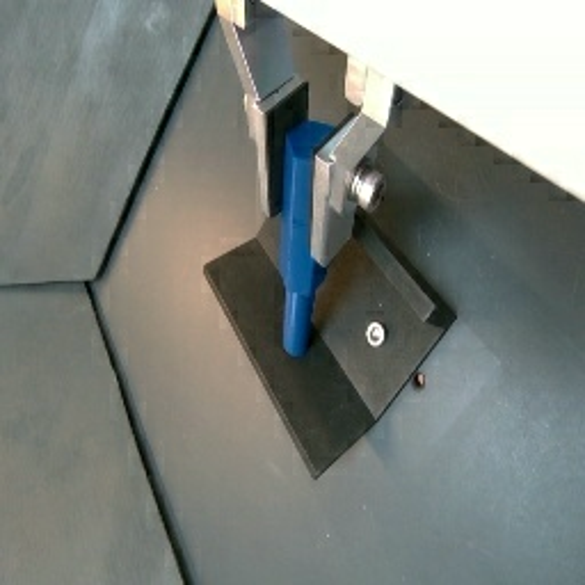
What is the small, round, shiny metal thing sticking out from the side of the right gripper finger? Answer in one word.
Screw
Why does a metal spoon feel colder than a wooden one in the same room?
Metal conducts heat away from your hand faster than wood does.
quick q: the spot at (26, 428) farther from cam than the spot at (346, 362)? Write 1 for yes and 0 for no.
1
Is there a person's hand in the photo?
No, there isn't.
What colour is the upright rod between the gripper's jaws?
The rod is blue.
